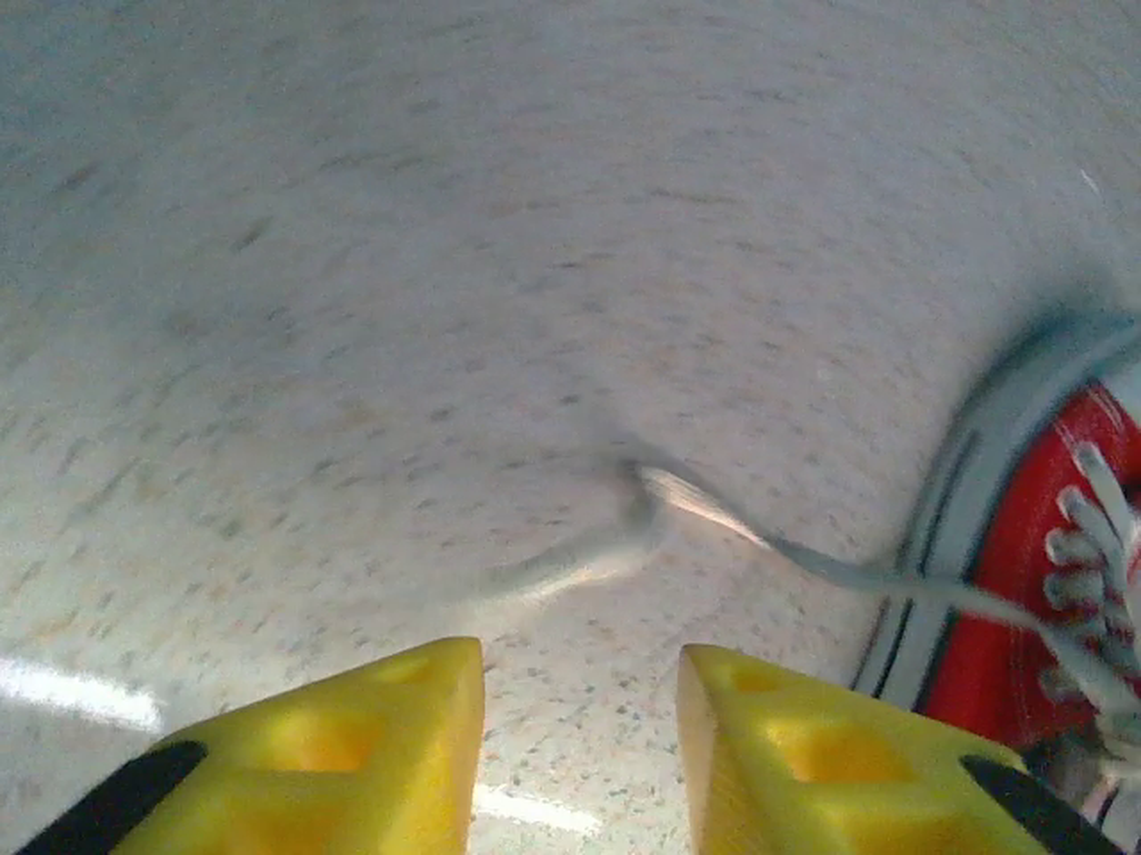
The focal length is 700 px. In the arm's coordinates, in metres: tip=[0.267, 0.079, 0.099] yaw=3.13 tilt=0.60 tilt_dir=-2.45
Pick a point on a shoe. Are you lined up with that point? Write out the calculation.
Shoe: at (1026, 608)
Going straight down, the gripper lands at: (413, 531)
Offset right in the image: about 0.208 m
Offset up in the image: about -0.045 m
Image right, in the arm's axes = (cos(yaw), sin(yaw)) = (cos(3.13), sin(3.13)) = (-1.000, 0.012)
Image up, in the arm's axes = (-sin(yaw), cos(yaw)) = (-0.012, -1.000)
Move = offset right * image right + offset up * image up = 0.208 * (-1.000, 0.012) + (-0.045) * (-0.012, -1.000) = (-0.207, 0.047) m
Goal = tip + move = (0.267, 0.079) + (-0.207, 0.047) = (0.060, 0.126) m
Distance to move = sqrt((-0.207)^2 + 0.047^2) = 0.212 m
Lined up (within 0.02 m)? 0.212 >= 0.02, so no
